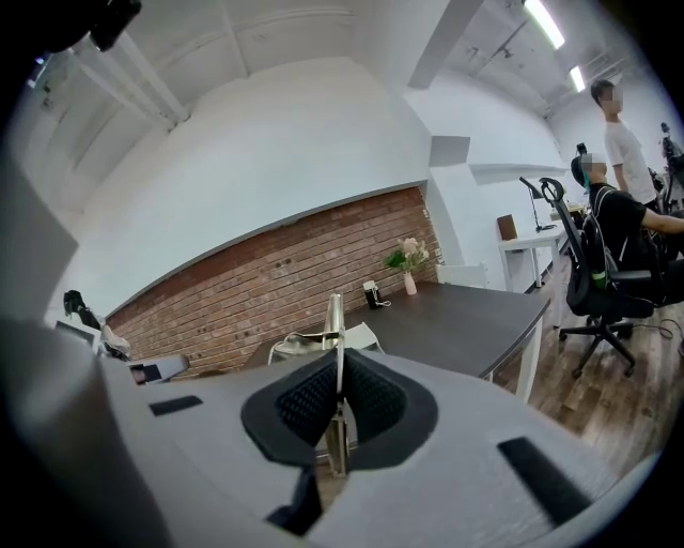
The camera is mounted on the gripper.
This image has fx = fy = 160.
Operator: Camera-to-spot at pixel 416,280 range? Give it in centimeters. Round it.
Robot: approximately 108 cm
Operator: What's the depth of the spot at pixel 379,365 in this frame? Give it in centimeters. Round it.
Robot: approximately 8 cm
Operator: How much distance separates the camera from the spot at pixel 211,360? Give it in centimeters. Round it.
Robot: approximately 92 cm
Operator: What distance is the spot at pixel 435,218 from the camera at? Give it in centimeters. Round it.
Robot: approximately 104 cm
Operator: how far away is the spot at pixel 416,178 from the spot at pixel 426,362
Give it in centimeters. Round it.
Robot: approximately 107 cm
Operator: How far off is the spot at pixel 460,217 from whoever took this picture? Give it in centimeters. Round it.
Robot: approximately 91 cm
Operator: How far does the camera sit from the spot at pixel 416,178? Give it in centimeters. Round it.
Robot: approximately 94 cm
